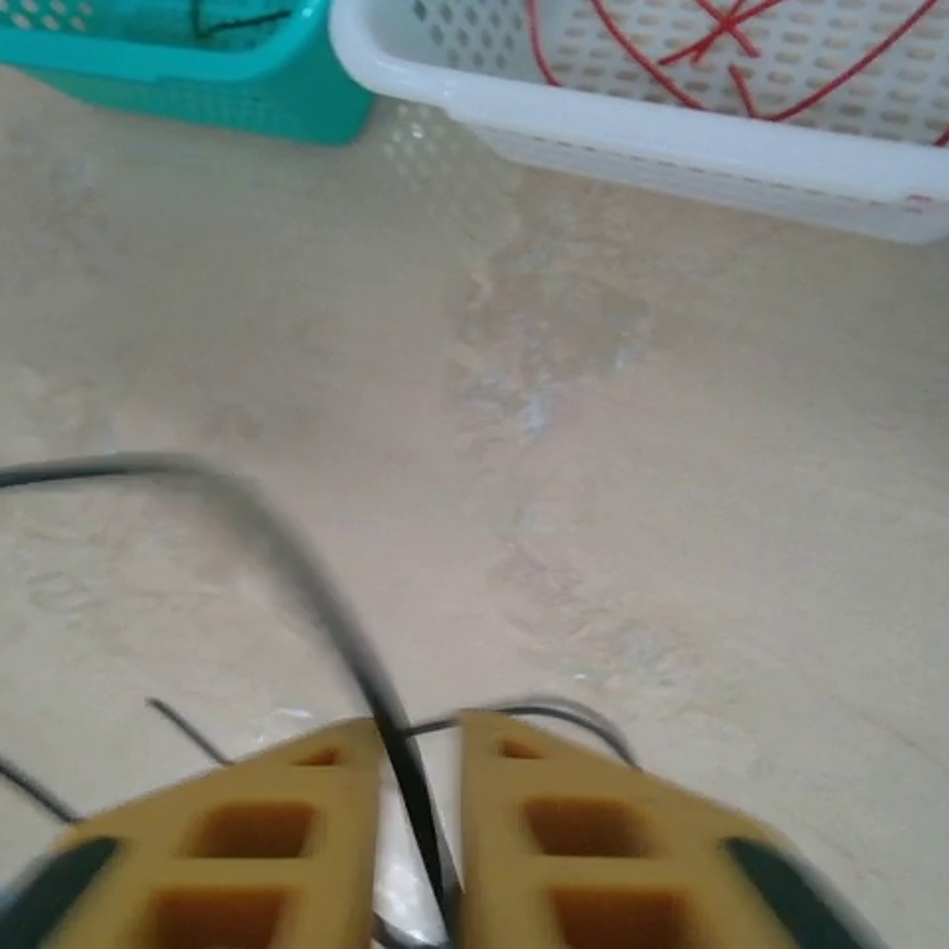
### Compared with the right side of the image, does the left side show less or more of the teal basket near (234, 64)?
more

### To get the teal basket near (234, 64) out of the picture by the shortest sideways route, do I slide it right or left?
left

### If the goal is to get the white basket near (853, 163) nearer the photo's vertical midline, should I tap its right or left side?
right

